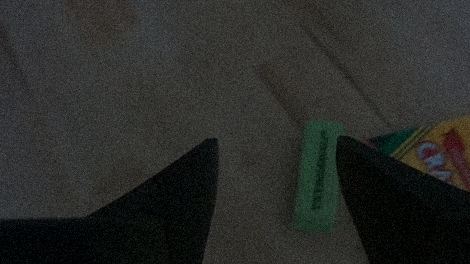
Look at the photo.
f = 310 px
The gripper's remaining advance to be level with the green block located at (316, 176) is 4.3 cm.
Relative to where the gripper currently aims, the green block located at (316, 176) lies 2.2 cm to the right and 3.9 cm down.
